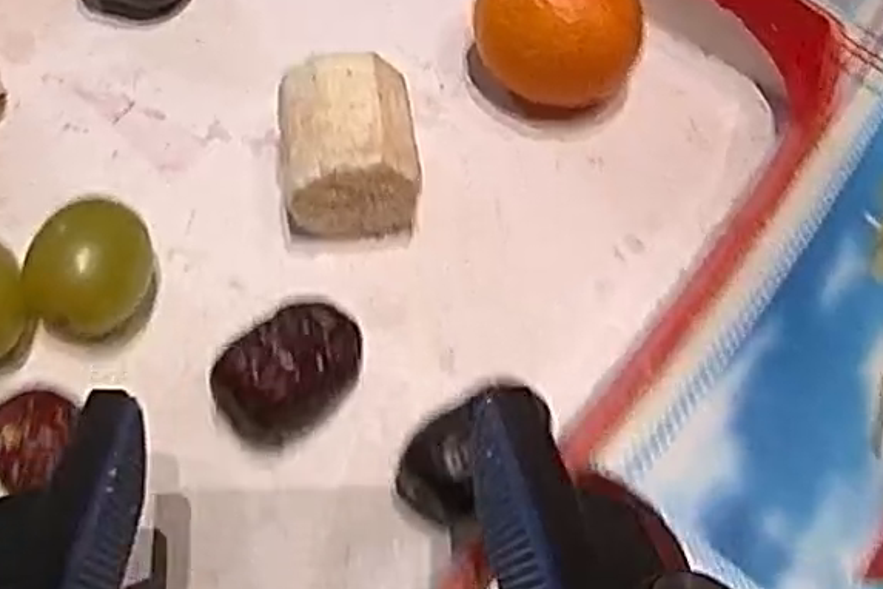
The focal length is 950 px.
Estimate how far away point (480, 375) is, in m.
0.168
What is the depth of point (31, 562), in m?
0.084
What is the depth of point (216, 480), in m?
0.160
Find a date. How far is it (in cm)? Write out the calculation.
Position in the image: (288, 370)
Edges: (223, 419), (358, 325)
Span in pixels = sqrt((358 - 223)^2 + (419 - 325)^2) = 165 px
Actual span: about 2.8 cm
Distance from the camera = focal length * actual span / span in pixels = 950 * 2.8 / 165 = 16.1 cm
